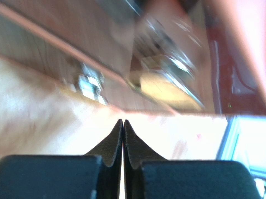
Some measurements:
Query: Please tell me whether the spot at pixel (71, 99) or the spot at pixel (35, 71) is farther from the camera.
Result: The spot at pixel (71, 99)
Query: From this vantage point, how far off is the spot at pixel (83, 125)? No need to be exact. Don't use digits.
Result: Eighteen centimetres
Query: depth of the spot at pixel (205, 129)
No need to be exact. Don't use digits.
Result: Forty-one centimetres
